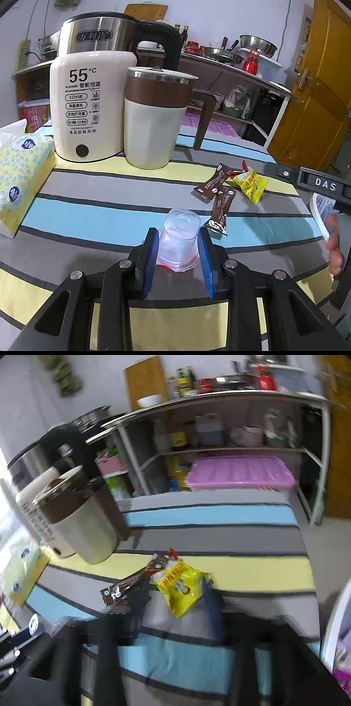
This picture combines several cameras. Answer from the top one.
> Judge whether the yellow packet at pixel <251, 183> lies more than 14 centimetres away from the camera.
yes
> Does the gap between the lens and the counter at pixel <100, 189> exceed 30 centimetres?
no
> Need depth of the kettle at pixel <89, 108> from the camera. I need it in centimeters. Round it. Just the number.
18
